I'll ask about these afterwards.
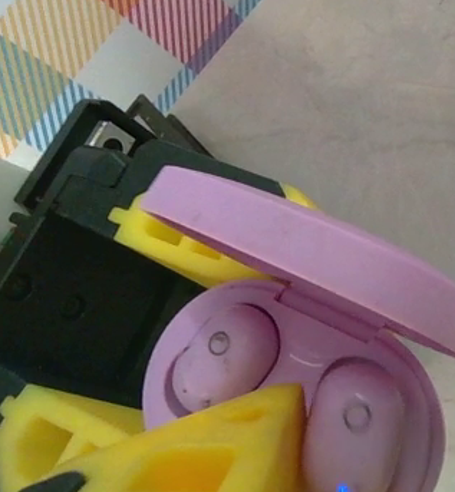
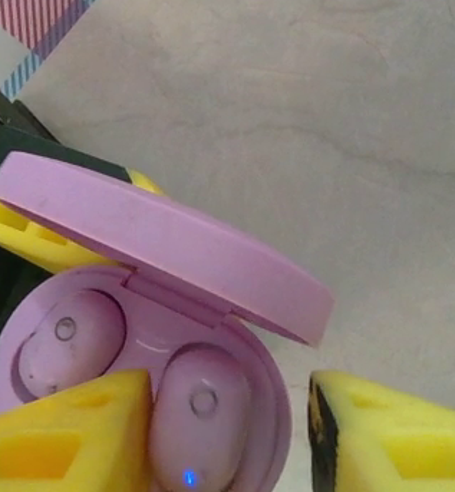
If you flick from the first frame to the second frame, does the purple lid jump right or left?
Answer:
left
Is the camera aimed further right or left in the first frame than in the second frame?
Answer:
left
